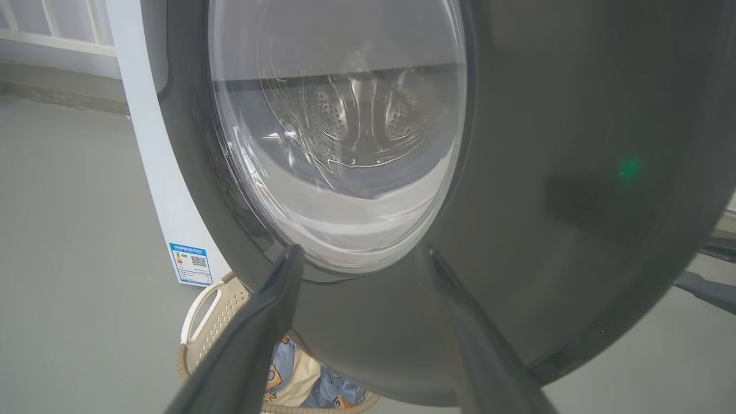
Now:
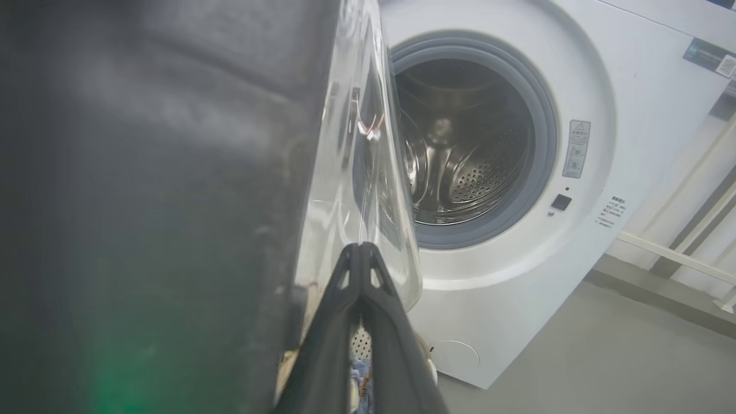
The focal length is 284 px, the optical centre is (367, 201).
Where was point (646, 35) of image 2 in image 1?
out of view
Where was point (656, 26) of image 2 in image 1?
out of view
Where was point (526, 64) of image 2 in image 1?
out of view
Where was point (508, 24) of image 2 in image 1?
out of view
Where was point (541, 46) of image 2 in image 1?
out of view
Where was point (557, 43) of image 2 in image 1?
out of view
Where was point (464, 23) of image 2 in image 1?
out of view
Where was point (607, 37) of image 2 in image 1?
out of view
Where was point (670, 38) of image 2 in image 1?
out of view
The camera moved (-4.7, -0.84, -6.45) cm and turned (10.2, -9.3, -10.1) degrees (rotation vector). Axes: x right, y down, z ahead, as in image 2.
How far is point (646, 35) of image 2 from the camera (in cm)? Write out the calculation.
Same point in image 1: out of view, so can't triangulate
Depth by eye ≈ 31.5 cm
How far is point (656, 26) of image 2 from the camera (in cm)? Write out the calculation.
Same point in image 1: out of view, so can't triangulate
Depth by eye ≈ 30.9 cm
